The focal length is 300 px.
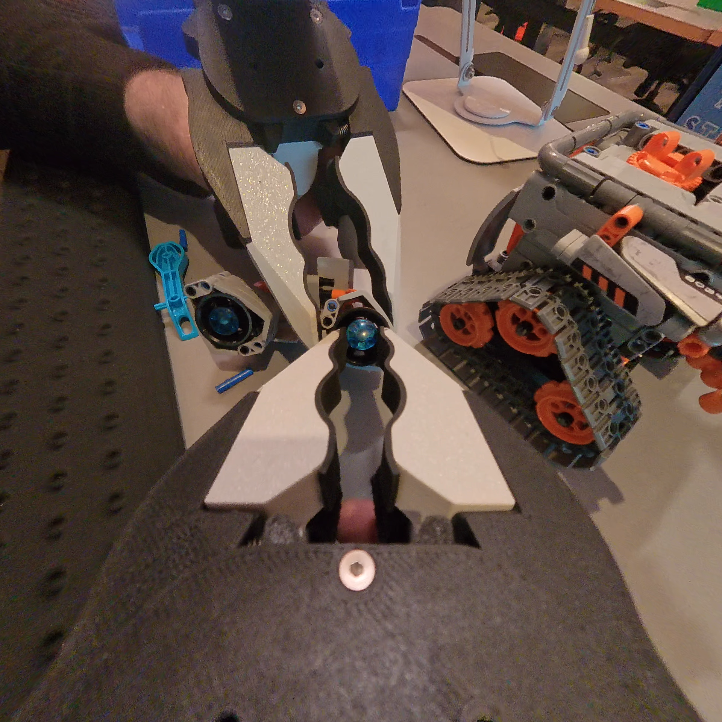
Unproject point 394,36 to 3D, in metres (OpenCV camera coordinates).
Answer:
(0.037, -0.356, 0.332)

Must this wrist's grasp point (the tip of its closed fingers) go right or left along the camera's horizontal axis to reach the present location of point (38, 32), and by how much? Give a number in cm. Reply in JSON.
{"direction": "left", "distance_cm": 20.8}

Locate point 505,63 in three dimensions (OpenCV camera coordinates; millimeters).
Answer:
(242, -499, 509)

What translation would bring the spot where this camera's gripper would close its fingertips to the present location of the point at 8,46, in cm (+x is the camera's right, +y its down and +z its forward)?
(-22.7, -18.7, 4.2)

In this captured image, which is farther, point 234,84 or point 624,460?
point 624,460

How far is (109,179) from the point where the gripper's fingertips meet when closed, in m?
0.291

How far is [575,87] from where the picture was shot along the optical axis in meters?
0.472

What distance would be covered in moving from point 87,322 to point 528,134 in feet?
1.631

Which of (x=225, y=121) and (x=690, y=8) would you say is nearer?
(x=225, y=121)

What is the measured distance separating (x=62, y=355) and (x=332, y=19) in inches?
8.97

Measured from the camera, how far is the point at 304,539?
0.500ft

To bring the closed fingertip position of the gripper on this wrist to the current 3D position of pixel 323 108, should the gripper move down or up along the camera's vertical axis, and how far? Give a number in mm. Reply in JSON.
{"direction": "up", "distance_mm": 104}

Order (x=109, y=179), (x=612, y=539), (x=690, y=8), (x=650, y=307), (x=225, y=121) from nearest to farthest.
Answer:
1. (x=650, y=307)
2. (x=225, y=121)
3. (x=612, y=539)
4. (x=109, y=179)
5. (x=690, y=8)

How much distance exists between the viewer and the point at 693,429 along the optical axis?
192 millimetres

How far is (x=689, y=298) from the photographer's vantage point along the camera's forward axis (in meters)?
0.104

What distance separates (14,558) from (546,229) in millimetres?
276

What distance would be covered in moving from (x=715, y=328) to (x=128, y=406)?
0.255 m

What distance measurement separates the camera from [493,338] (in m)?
0.214

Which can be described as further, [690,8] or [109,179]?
[690,8]

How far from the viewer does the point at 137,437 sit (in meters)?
0.157

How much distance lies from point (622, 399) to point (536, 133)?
39.5 centimetres

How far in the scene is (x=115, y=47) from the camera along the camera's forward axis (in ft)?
0.639

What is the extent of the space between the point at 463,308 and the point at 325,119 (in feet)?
0.403

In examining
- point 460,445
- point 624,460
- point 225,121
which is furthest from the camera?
point 624,460

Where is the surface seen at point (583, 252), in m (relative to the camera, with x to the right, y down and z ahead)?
(0.088, -0.043, 0.119)

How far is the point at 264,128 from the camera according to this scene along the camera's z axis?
13.8 cm

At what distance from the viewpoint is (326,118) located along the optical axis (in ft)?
0.481
